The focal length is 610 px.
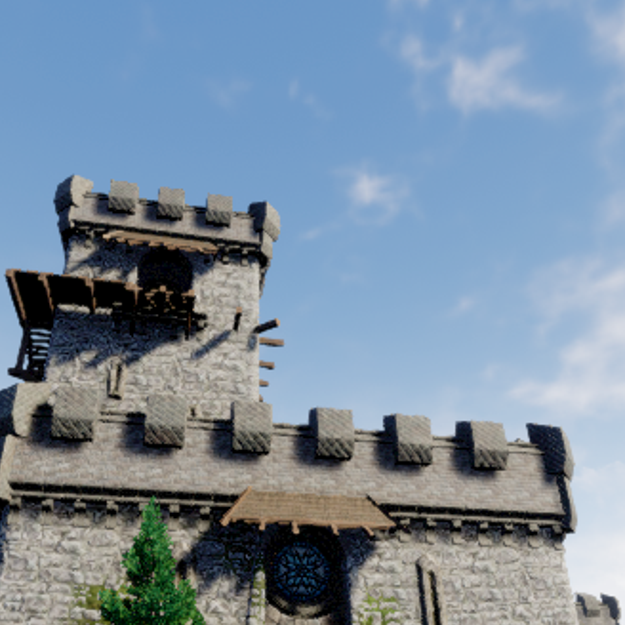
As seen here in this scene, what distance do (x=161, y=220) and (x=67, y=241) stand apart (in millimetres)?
4973

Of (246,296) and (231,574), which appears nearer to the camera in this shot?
(231,574)

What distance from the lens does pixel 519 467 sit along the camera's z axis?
75.6 feet

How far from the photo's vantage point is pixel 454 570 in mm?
20426

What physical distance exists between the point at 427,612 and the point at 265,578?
5512mm

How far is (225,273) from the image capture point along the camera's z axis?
32603 mm

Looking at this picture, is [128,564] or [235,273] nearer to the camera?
[128,564]

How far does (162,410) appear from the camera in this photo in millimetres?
20358

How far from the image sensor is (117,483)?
62.3ft

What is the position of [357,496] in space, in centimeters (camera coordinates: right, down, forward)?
(155, 653, 2077)

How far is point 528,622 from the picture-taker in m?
20.0

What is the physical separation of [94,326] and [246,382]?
774 cm

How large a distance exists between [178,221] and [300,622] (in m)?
21.9

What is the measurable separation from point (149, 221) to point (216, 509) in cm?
1809

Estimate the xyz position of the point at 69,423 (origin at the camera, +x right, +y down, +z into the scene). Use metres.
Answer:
(-8.05, 3.73, 19.35)

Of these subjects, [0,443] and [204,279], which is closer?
[0,443]

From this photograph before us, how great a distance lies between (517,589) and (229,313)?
60.1ft

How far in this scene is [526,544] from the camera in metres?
21.7

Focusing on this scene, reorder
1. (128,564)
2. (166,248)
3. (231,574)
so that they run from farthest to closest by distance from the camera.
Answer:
(166,248)
(231,574)
(128,564)

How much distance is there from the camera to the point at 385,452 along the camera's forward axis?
22.1 m

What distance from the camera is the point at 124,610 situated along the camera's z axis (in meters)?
13.6

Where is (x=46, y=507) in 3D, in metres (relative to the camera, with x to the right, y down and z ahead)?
(-8.46, 6.22, 18.14)

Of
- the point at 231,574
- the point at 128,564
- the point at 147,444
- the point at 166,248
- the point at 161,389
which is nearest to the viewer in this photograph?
the point at 128,564
